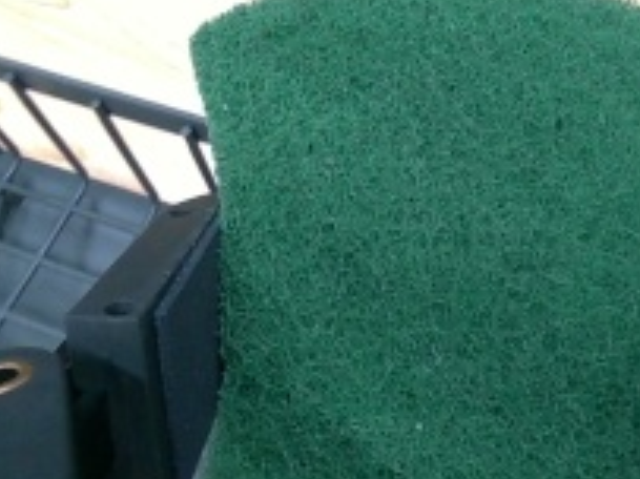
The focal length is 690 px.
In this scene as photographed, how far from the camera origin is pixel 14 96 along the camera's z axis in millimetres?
320

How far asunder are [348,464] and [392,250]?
1.00 inches

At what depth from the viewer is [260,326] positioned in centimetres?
8.6

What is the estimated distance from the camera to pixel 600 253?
7.8 centimetres

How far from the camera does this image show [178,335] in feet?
0.250

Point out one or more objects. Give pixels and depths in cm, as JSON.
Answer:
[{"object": "green scouring sponge", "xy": [461, 297], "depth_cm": 8.0}]

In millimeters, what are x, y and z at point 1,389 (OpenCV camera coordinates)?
(-29, 14, 66)

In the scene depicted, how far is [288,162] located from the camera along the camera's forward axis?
8.4 cm

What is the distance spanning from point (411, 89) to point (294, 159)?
1.7 cm

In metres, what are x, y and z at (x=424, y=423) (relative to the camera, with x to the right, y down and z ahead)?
(0.012, 0.021, 0.079)

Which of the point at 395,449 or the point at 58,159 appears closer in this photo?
the point at 395,449

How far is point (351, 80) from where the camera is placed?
0.275 feet

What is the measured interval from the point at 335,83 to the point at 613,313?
43 millimetres

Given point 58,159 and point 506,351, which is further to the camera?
point 58,159

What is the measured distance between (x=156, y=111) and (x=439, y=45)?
0.373 feet

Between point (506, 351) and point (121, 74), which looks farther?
point (121, 74)

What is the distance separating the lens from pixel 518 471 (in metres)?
0.077

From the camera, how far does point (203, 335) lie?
83 mm
